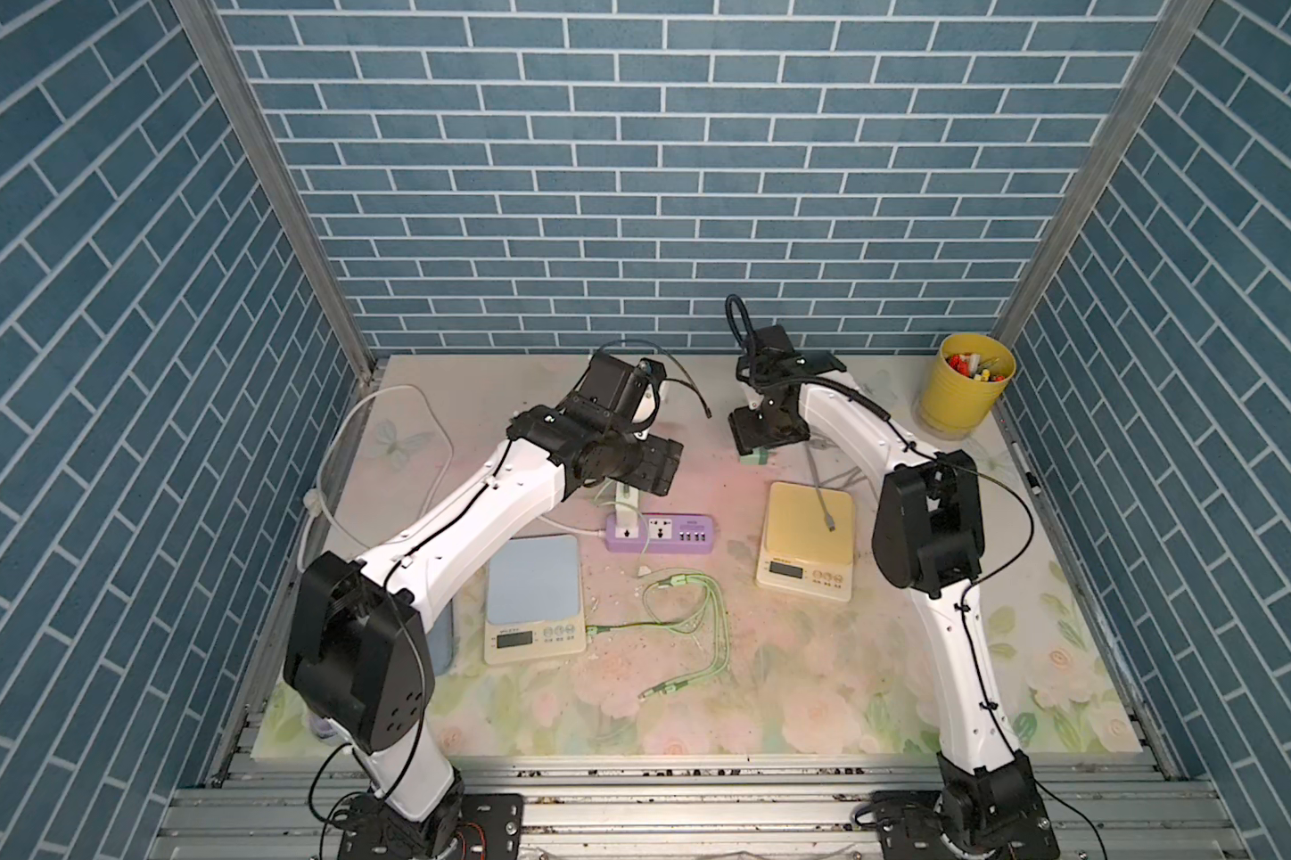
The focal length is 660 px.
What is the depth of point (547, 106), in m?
0.908
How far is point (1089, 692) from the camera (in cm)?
85.7
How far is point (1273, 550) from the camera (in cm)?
70.6
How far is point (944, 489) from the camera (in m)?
0.677
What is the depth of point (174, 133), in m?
0.781
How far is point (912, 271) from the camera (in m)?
1.115
